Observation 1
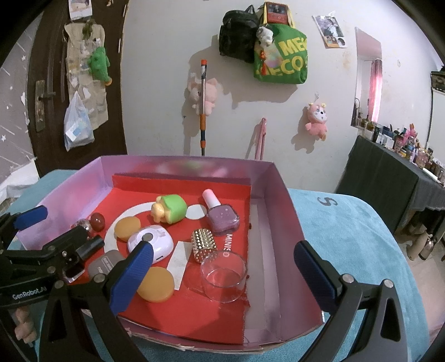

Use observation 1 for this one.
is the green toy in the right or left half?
left
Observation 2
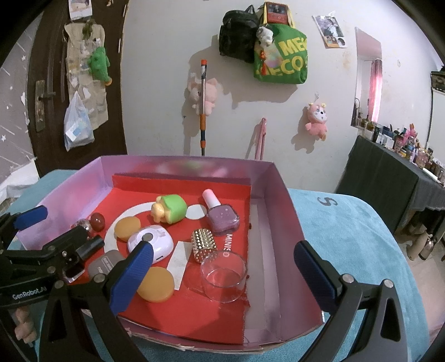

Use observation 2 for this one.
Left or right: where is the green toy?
left
